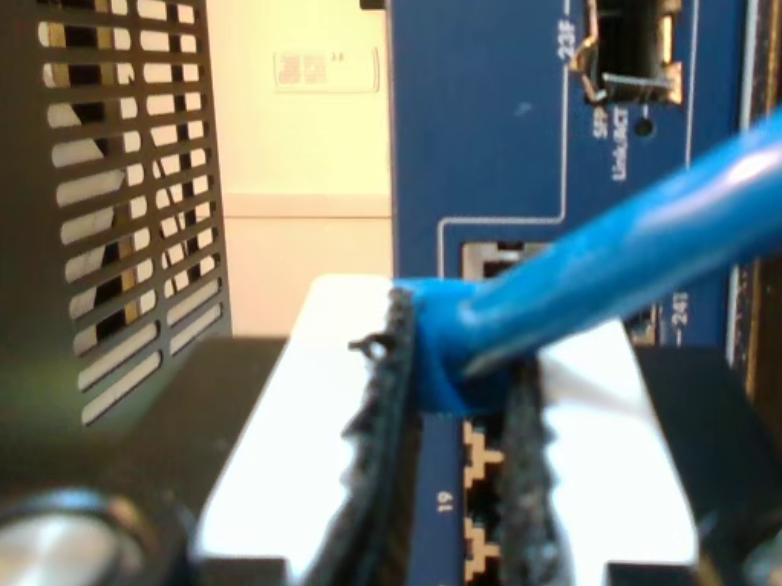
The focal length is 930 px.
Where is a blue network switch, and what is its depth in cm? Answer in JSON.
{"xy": [508, 159], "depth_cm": 12.2}
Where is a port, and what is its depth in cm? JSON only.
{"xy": [623, 63], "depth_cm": 11.8}
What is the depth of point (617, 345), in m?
0.095
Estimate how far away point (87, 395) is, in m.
0.373
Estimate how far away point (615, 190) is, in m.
0.123
